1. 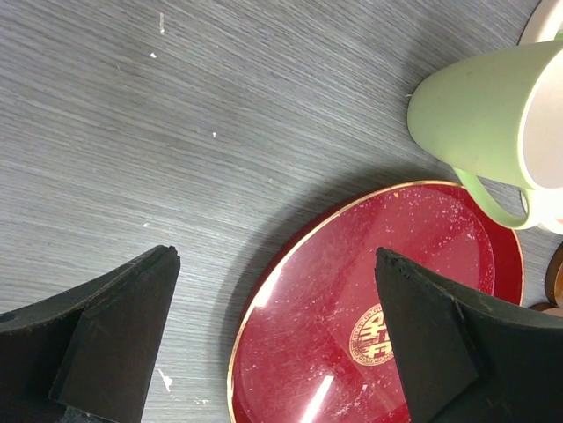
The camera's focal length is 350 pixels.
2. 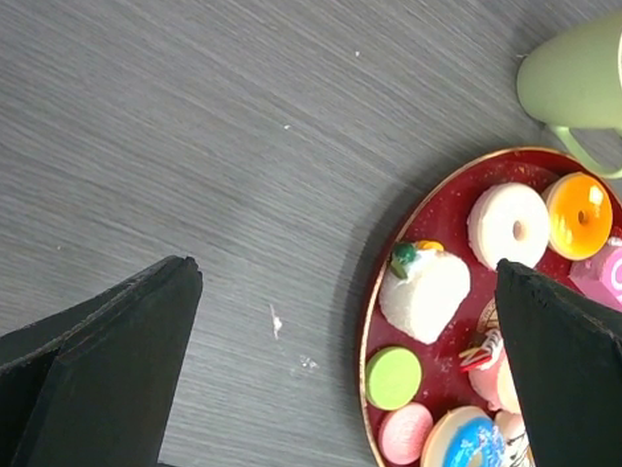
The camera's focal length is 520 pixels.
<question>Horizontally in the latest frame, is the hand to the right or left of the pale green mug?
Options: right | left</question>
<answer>left</answer>
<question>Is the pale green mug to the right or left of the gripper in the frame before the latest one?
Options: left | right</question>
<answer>right</answer>
